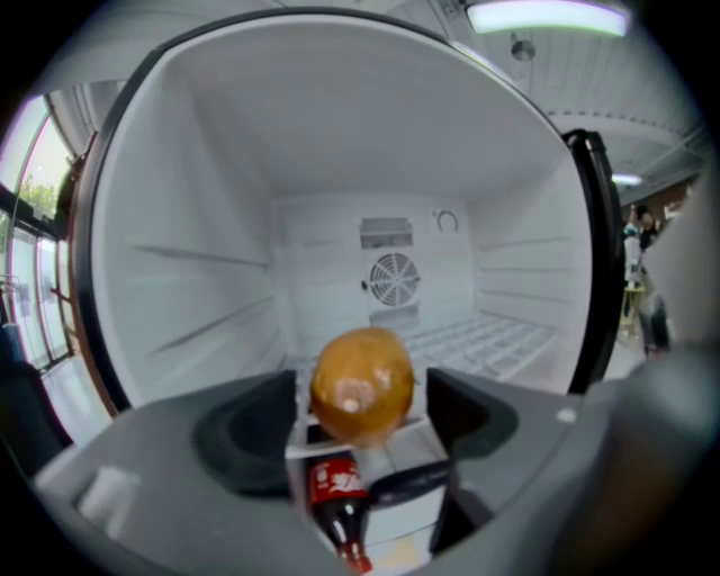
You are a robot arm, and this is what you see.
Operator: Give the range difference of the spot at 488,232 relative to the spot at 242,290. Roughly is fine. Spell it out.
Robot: twelve centimetres
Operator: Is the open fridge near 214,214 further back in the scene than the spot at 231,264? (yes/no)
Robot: no
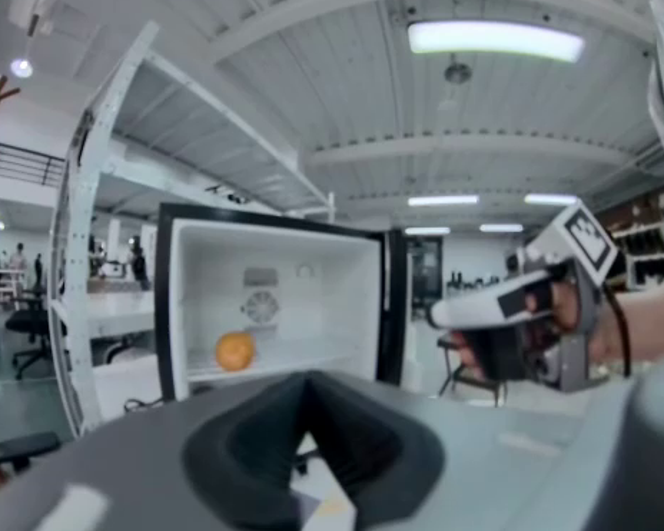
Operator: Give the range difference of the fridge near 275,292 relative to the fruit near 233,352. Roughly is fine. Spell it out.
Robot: twenty-two centimetres
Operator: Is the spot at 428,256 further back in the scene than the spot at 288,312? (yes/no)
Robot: yes
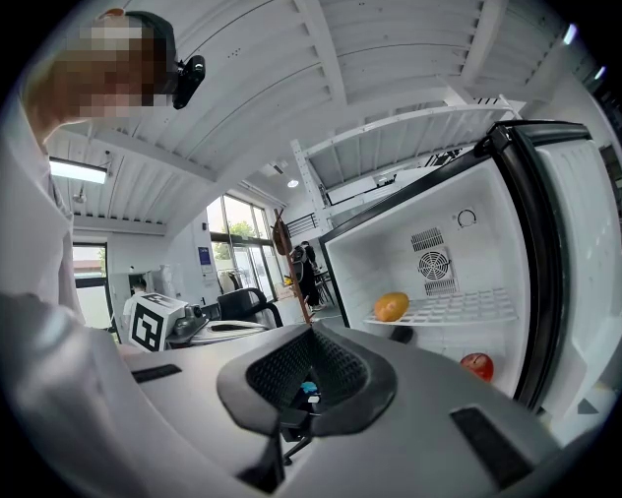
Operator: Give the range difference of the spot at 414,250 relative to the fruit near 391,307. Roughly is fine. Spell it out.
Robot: eight centimetres
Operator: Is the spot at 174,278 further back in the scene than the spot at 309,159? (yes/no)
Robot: yes
